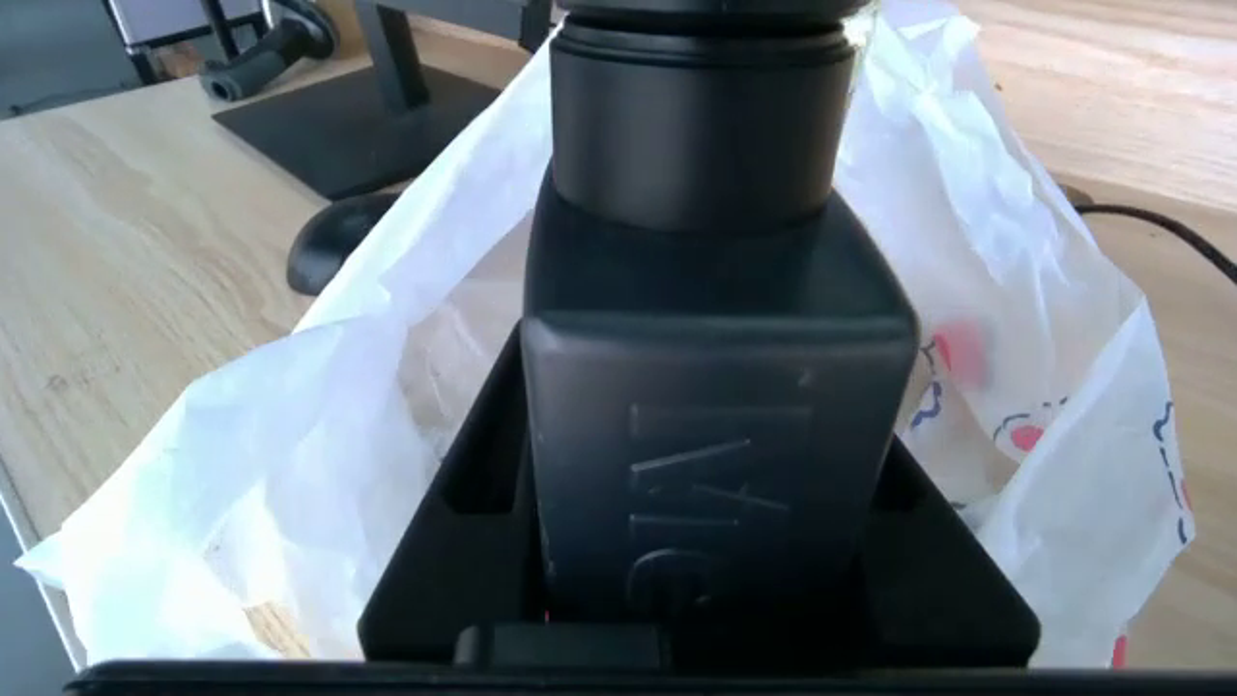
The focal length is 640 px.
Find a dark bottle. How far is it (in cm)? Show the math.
Position in the image: (719, 329)
Opposite edges: (526, 310), (911, 310)
Apparent size = 911 - 526 = 385 px
Actual size ~ 3.4 cm
Distance = focal length * actual size / apparent size = 640 * 3.4 / 385 = 5.7 cm
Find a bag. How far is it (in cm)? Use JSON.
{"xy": [252, 511], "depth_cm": 16.0}
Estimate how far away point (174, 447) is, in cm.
15.6
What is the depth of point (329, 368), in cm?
20.0
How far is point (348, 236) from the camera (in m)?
0.333
